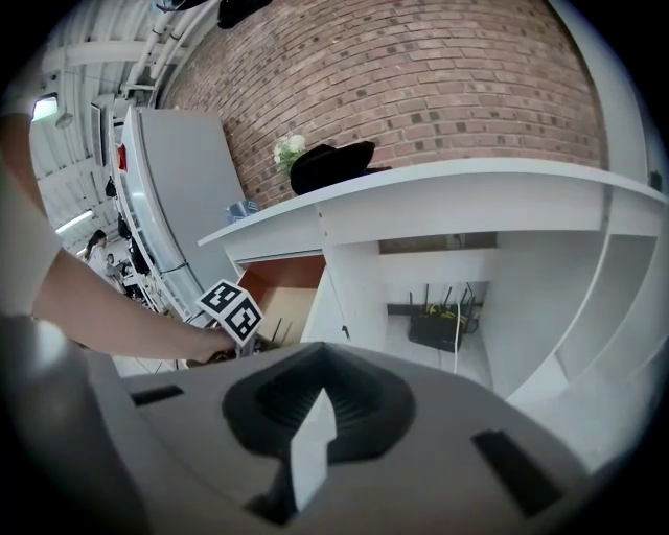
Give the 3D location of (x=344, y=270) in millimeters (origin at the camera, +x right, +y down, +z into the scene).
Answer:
(33, 9, 325)

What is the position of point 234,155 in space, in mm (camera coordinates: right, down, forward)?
(-597, -705, 795)

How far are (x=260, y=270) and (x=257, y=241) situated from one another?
0.110 meters

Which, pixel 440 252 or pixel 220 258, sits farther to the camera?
pixel 220 258

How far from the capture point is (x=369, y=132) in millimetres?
537

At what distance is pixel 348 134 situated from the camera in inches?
22.39

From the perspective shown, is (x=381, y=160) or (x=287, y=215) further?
(x=381, y=160)

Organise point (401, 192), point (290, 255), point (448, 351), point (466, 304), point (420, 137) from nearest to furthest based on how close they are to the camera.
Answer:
point (401, 192), point (290, 255), point (420, 137), point (448, 351), point (466, 304)

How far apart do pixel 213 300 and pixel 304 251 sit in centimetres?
17.6

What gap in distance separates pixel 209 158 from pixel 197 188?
204mm

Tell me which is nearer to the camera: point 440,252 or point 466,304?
point 440,252

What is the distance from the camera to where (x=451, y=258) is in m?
0.556

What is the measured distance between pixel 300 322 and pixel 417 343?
0.649 m

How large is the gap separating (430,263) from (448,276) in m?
0.114

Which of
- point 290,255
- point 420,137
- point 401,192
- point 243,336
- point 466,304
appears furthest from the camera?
point 466,304

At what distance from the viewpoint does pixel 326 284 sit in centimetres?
28.5

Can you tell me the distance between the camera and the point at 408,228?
0.195 meters

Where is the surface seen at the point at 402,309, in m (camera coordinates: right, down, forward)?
(0.417, 0.248, 0.819)

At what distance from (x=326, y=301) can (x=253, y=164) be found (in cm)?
94.9

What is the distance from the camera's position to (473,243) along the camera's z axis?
1.737 ft

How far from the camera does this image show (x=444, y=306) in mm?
716

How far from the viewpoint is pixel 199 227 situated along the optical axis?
609 millimetres

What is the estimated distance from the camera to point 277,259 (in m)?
0.333
